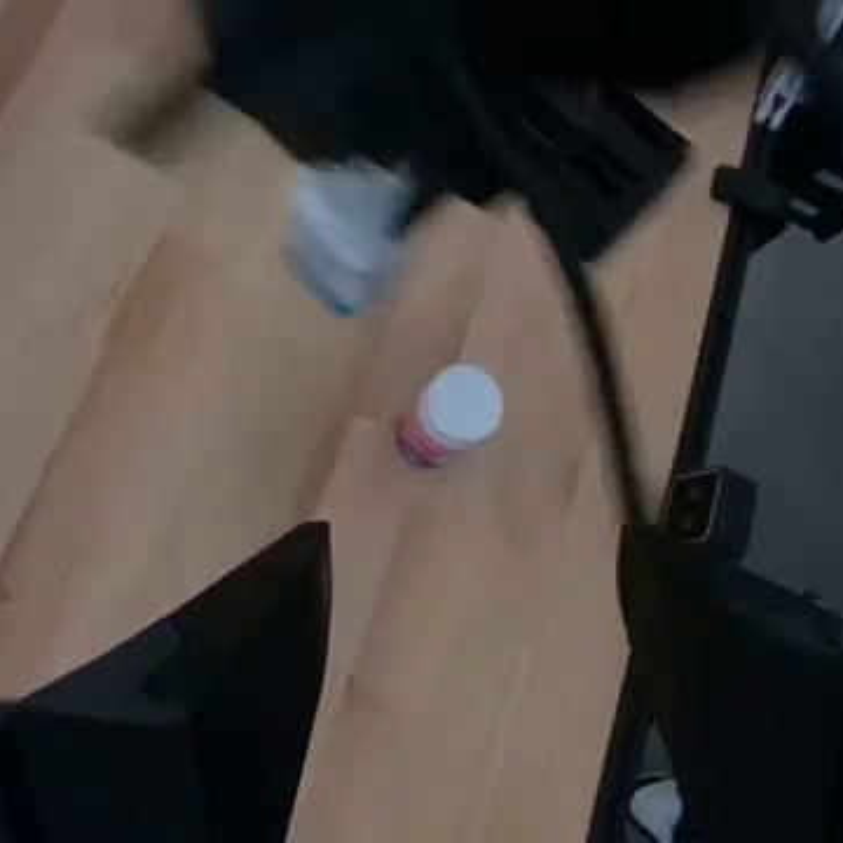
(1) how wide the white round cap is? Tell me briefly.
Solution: Approximately 39 millimetres.
